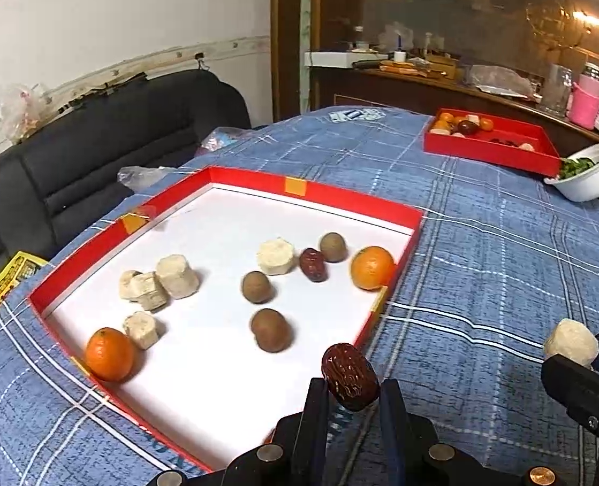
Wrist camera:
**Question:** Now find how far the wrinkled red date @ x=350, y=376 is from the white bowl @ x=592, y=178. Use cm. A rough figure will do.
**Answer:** 46

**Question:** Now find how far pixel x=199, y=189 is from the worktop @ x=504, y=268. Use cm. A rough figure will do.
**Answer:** 34

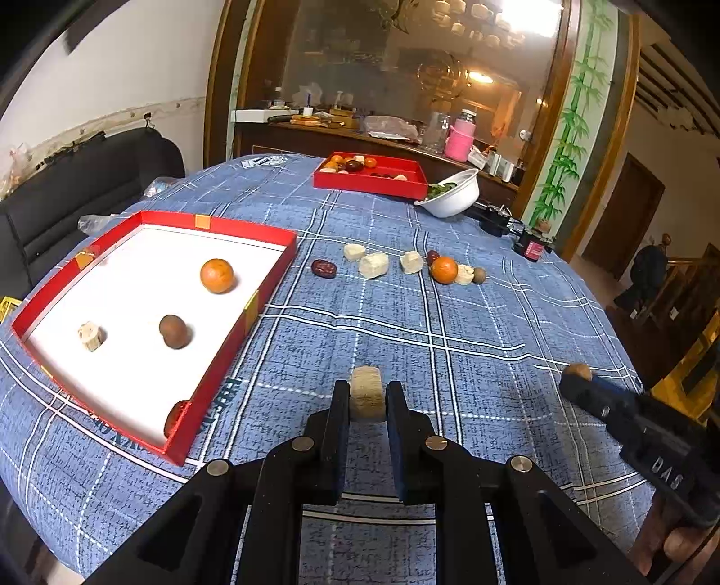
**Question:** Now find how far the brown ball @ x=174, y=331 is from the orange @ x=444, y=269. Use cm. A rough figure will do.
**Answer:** 29

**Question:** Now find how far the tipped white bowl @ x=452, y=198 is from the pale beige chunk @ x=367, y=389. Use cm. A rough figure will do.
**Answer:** 44

